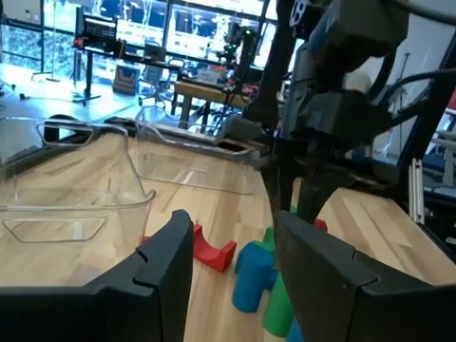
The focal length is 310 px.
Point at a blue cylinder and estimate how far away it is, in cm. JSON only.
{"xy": [256, 260], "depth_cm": 31.0}
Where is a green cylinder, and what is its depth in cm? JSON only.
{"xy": [279, 310], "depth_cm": 27.6}
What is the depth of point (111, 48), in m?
3.415
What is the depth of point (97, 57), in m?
3.617
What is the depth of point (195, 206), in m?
0.464
